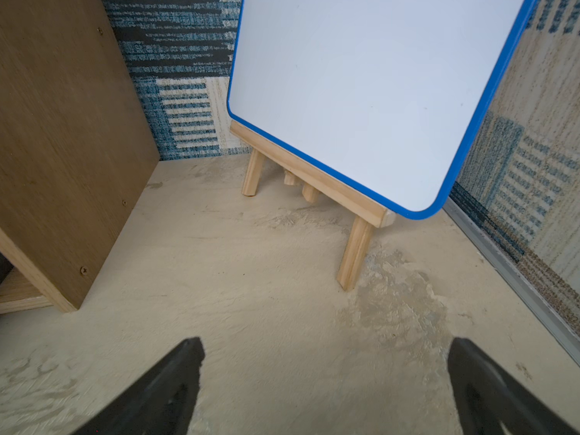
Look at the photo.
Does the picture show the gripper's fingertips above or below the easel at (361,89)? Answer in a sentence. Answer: The gripper's fingertips appear below the easel at (361,89) in the picture.
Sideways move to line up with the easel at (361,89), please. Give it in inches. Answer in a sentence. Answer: The left-right offset of the easel at (361,89) with respect to the end effector is 1.0 inches to the right.
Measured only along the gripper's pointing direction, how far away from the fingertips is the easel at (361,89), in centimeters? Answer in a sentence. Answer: Projected onto the approach axis, the distance from the fingertips to the easel at (361,89) comes to 16.3 centimeters.
